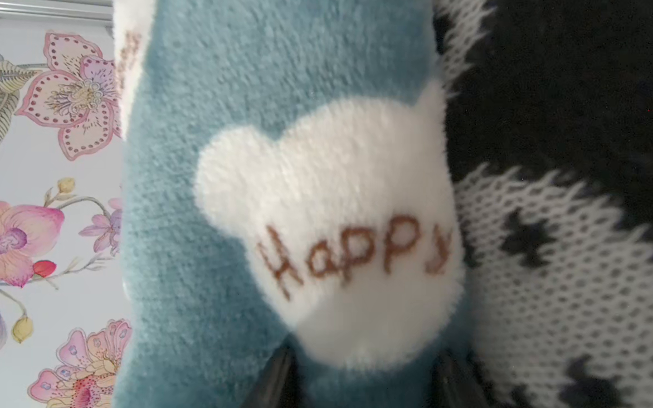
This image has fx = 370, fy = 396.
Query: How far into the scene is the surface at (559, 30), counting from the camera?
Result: 7.2 cm
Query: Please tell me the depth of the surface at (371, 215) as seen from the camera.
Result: 7.7 cm
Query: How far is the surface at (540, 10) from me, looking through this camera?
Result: 7.4 cm
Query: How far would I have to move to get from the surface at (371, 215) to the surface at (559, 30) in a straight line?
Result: 5.5 cm
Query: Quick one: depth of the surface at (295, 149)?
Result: 8.1 cm
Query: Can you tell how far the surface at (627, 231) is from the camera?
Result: 6.6 cm
